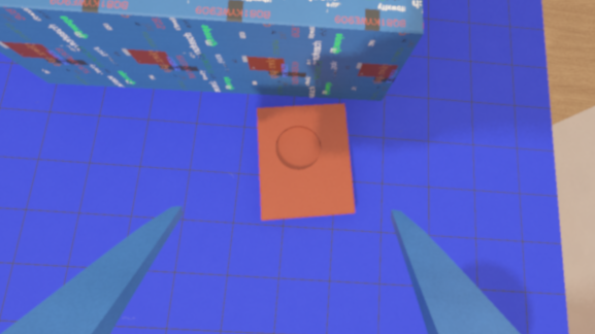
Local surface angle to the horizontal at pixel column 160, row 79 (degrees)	90
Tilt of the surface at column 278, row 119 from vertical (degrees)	90
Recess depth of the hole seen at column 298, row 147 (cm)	0.4
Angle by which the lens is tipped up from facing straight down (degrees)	10
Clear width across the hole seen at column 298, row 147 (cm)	2.8
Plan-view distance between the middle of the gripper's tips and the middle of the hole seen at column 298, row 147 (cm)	4.5
